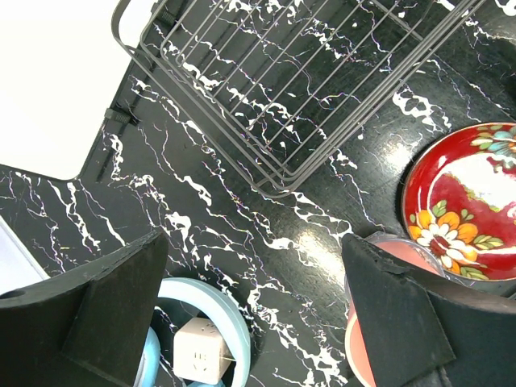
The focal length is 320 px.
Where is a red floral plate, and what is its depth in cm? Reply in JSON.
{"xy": [459, 193], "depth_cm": 32.6}
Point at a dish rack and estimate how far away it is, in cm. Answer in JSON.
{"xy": [278, 80], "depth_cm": 37.9}
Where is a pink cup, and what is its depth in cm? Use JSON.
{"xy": [407, 250], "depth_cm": 27.8}
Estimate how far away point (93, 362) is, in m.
0.08
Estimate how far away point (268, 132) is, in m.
0.39
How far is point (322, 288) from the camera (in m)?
0.38
